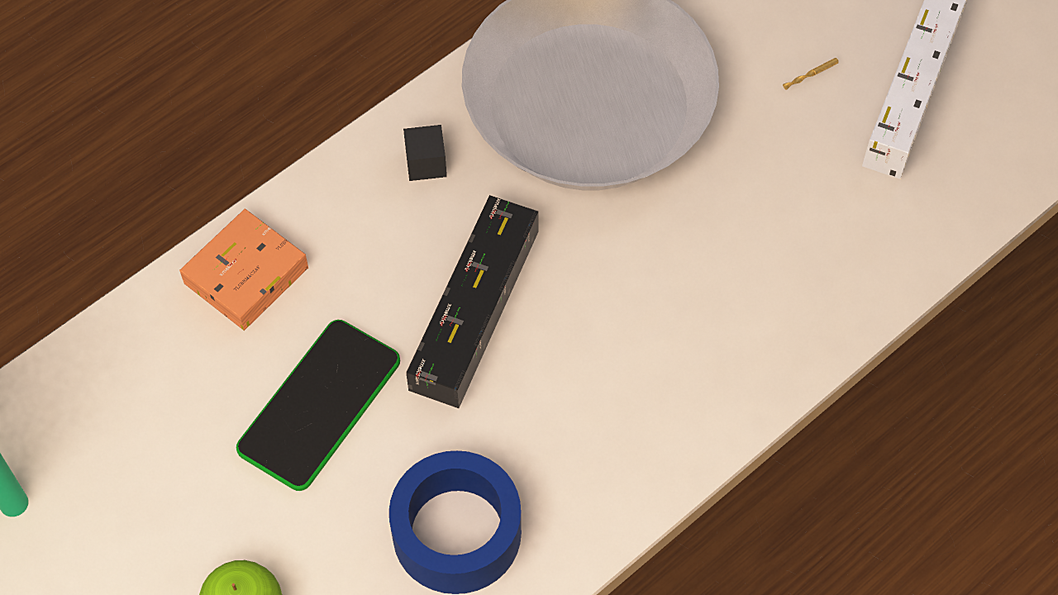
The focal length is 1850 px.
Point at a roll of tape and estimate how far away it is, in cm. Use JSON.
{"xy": [452, 478], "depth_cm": 155.0}
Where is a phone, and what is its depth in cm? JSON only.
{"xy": [318, 405], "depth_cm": 160.3}
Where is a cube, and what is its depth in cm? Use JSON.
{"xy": [425, 152], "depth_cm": 169.7}
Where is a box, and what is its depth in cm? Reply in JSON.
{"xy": [244, 268], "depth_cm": 164.8}
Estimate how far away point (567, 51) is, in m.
1.790
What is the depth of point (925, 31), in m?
1.749
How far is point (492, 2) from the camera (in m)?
2.830
